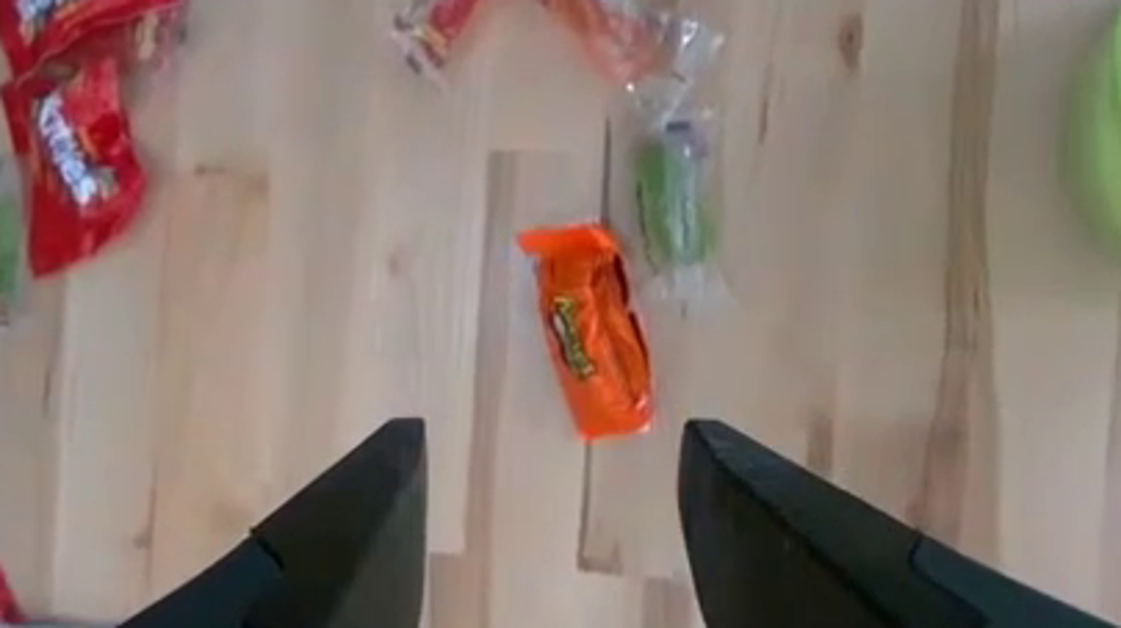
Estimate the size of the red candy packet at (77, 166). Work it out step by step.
Real size ≈ 6.9 cm
Edge pixels: (63, 81), (92, 253)
Size in pixels = √((92 - 63)² + (253 - 81)²) = 174 px
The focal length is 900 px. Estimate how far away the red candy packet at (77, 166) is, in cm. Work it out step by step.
Distance = focal length · real size / size in pixels = 900 · 6.9 / 174 = 35.7 cm
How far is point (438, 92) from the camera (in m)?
0.34
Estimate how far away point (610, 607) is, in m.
0.33
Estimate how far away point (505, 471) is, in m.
0.34
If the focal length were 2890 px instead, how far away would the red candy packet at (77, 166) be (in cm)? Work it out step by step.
Distance = focal length · real size / size in pixels = 2890 · 6.9 / 174 = 114.6 cm
